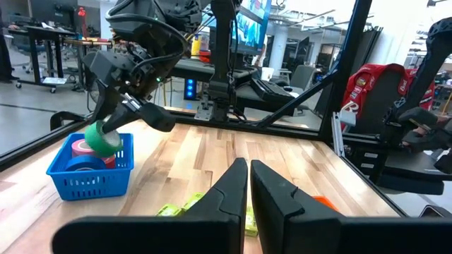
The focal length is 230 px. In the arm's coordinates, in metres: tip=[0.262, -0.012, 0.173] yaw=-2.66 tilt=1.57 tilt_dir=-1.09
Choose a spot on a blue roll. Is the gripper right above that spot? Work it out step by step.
Blue roll: at (83, 164)
Spot straight below the gripper: below the picture
Error right in the picture ≈ -0.227 m
Error up in the picture ≈ 0.234 m
Picture right, in the arm's axes = (cos(yaw), sin(yaw)) = (cos(-2.66), sin(-2.66)) = (-0.886, -0.463)
Picture up, in the arm's axes = (-sin(yaw), cos(yaw)) = (0.463, -0.886)
Move = error right · picture right + error up · picture up = -0.227 · (-0.886, -0.463) + 0.234 · (0.463, -0.886) = (0.309, -0.102) m
Goal = tip + move = (0.262, -0.012) + (0.309, -0.102) = (0.571, -0.114) m
Distance to move = √(0.309² + (-0.102)²) = 0.325 m
Lined up (within 0.02 m)? 0.325 ≥ 0.02, so no
